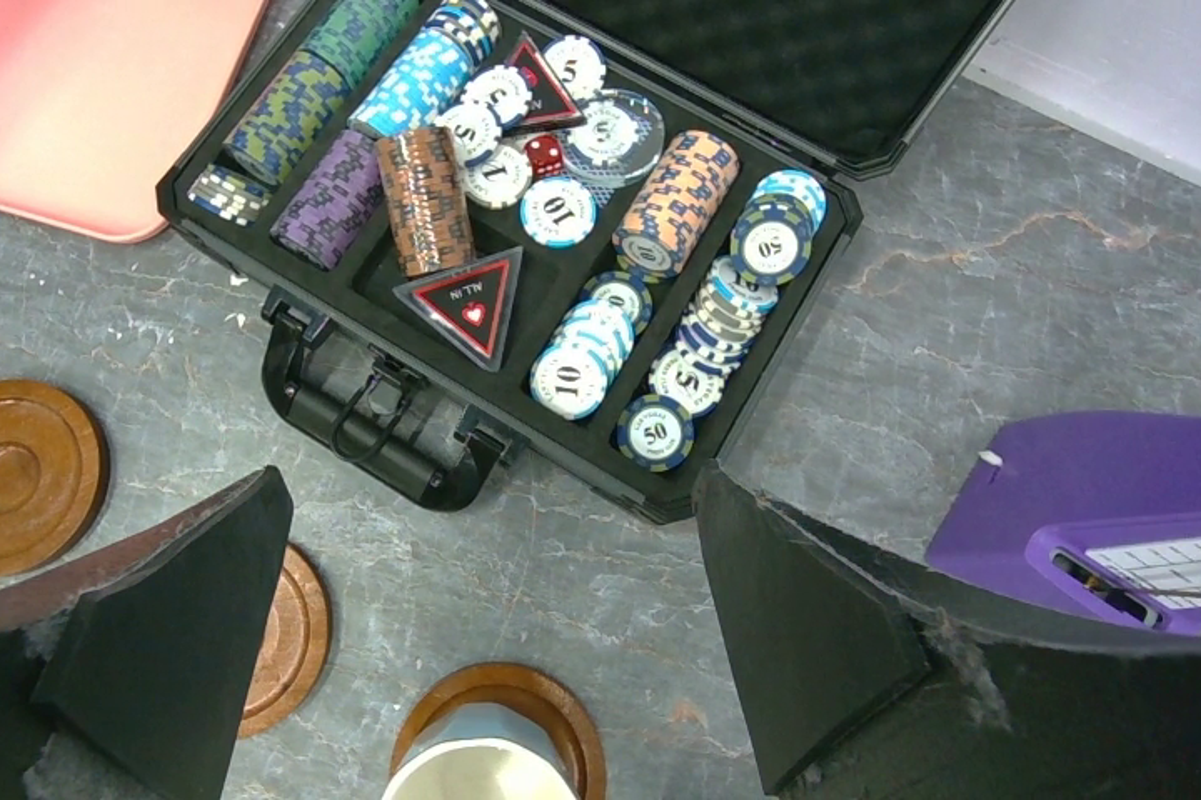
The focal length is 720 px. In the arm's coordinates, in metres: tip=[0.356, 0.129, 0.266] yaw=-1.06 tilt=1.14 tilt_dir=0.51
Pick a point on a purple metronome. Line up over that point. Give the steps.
Purple metronome: at (1075, 532)
Where the gripper would land: (491, 547)
Error right in the image ≈ 0.263 m
Error up in the image ≈ 0.003 m
Image right, in the arm's axes = (cos(yaw), sin(yaw)) = (cos(-1.06), sin(-1.06)) = (0.489, -0.872)
Image up, in the arm's axes = (-sin(yaw), cos(yaw)) = (0.872, 0.489)
Move = error right × image right + error up × image up = 0.263 × (0.489, -0.872) + 0.003 × (0.872, 0.489) = (0.131, -0.228) m
Target = tip + move = (0.356, 0.129) + (0.131, -0.228) = (0.487, -0.099) m
Length of the move = √(0.131² + (-0.228)²) = 0.263 m
Already lined up (within 0.02 m)? 0.263 ≥ 0.02, so no
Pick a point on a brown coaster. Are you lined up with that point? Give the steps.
Brown coaster: at (9, 457)
Where the gripper would land: (491, 547)
Error right in the image ≈ -0.270 m
Error up in the image ≈ 0.048 m
Image right, in the arm's axes = (cos(yaw), sin(yaw)) = (cos(-1.06), sin(-1.06)) = (0.489, -0.872)
Image up, in the arm's axes = (-sin(yaw), cos(yaw)) = (0.872, 0.489)
Move = error right × image right + error up × image up = -0.270 × (0.489, -0.872) + 0.048 × (0.872, 0.489) = (-0.090, 0.259) m
Target = tip + move = (0.356, 0.129) + (-0.090, 0.259) = (0.266, 0.388) m
Length of the move = √((-0.090)² + 0.259²) = 0.274 m
Lined up (within 0.02 m)? 0.274 ≥ 0.02, so no
